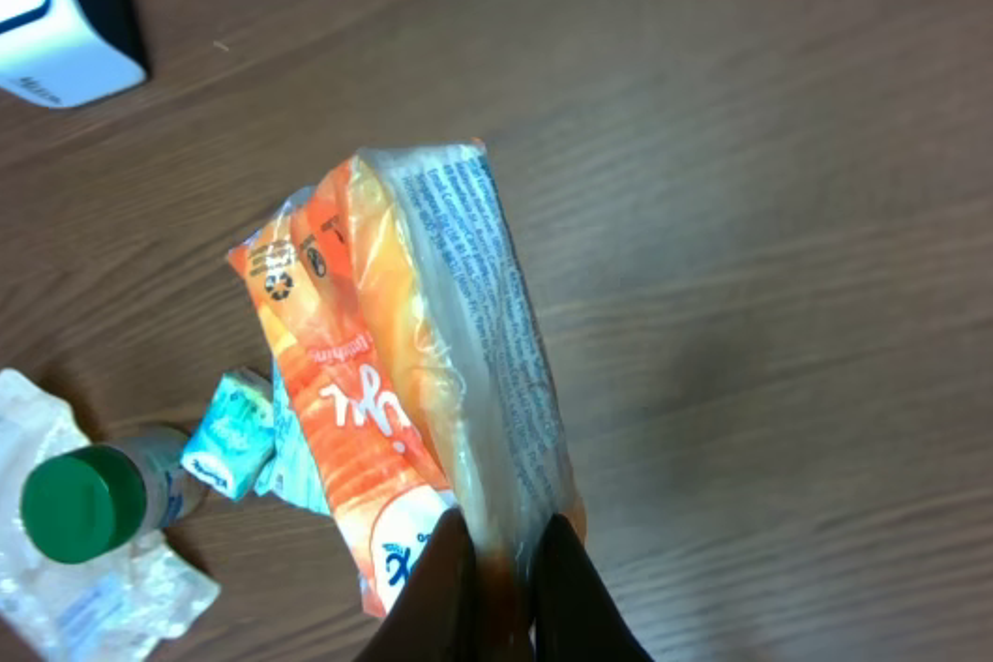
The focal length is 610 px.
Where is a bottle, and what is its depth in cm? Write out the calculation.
Pixel: (109, 492)
Edge pixels: (91, 446), (128, 541)
Size in pixels = √((128 − 91)² + (541 − 446)²) = 102 px
Real size ≈ 6.1 cm
Distance from the camera = focal length × real size ÷ size in pixels = 610 × 6.1 ÷ 102 = 36.5 cm
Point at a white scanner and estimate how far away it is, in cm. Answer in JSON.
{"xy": [47, 40], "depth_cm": 37.9}
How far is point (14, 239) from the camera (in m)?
0.458
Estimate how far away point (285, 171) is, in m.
0.416
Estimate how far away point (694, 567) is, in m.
0.376
